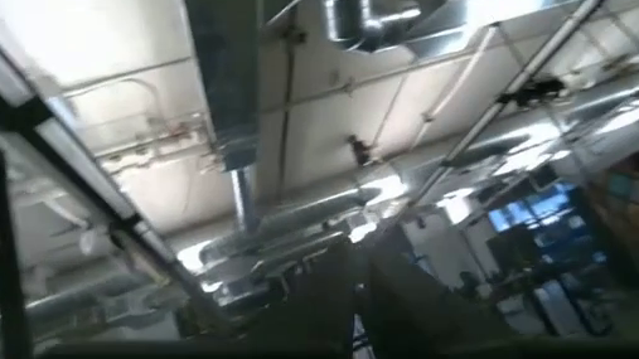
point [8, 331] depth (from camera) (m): 0.74
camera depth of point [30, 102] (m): 1.48
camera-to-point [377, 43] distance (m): 2.69
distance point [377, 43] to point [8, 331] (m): 2.47
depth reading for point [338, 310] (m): 0.07
